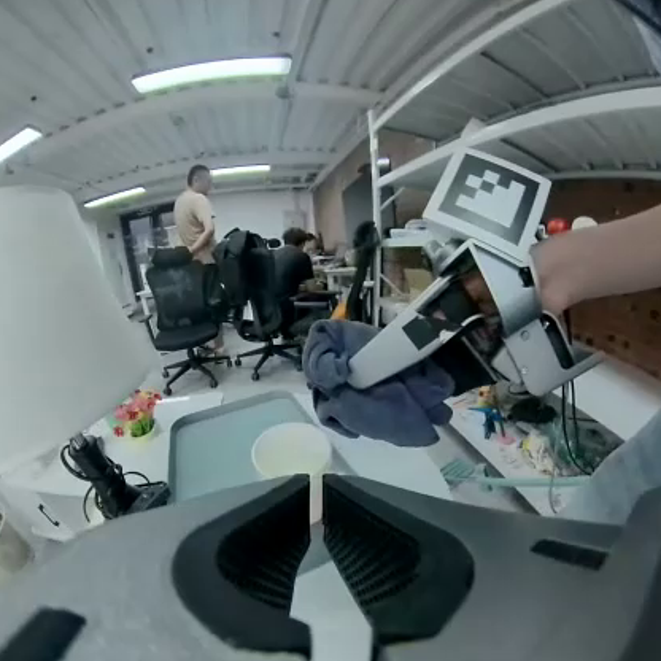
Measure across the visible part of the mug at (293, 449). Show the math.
Physical size ~ 8.1 cm
Edge pixels: (251, 451), (330, 448)
Size in the image = sqrt((330 - 251)**2 + (451 - 448)**2) = 79 px
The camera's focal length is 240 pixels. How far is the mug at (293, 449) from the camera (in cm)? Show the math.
Distance from the camera = focal length * physical size / size in the image = 240 * 8.1 / 79 = 24.6 cm
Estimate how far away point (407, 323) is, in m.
0.142
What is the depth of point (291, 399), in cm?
47.6
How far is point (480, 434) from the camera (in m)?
0.987
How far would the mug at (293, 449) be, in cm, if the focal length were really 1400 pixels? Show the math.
Distance from the camera = focal length * physical size / size in the image = 1400 * 8.1 / 79 = 143.5 cm
